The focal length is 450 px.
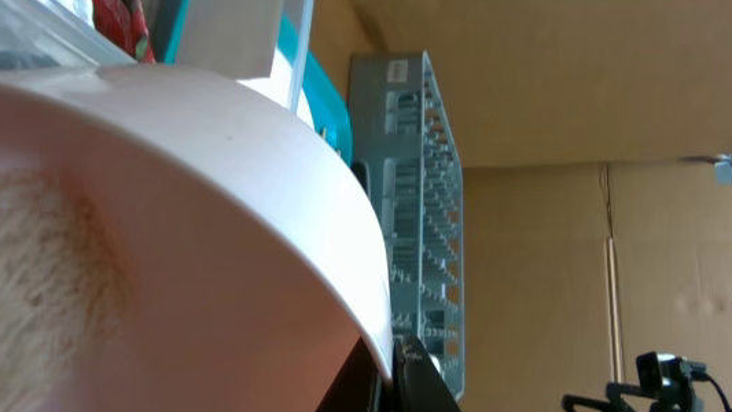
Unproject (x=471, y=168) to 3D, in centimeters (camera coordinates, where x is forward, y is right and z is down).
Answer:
(126.6, 30.4, -10.8)

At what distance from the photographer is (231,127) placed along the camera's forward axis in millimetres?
80

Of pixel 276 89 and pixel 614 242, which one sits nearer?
pixel 276 89

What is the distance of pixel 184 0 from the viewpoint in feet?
0.910

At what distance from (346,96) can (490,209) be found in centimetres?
74.8

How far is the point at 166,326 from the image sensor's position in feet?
0.437

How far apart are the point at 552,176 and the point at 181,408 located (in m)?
1.224

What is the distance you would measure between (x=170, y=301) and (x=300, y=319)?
0.132 feet

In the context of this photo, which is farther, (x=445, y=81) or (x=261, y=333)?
(x=445, y=81)

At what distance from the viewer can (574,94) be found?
81.0cm

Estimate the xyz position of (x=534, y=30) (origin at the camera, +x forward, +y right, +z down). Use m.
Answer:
(0.652, 0.255, -0.264)

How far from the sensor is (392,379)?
75 millimetres

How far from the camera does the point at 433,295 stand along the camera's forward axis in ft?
2.854

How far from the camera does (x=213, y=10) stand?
0.854ft

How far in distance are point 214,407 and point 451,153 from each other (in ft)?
2.742

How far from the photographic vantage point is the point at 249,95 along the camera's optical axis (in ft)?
0.309

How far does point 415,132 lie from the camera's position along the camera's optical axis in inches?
22.40

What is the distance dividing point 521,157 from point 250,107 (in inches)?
43.52

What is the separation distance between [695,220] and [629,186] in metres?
0.178

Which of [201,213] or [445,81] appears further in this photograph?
[445,81]

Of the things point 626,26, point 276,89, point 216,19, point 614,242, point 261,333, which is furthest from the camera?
point 614,242

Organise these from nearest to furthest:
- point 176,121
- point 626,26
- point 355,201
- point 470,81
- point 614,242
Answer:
point 176,121, point 355,201, point 626,26, point 470,81, point 614,242

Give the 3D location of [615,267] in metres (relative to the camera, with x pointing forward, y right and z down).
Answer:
(1.120, 0.648, 0.159)
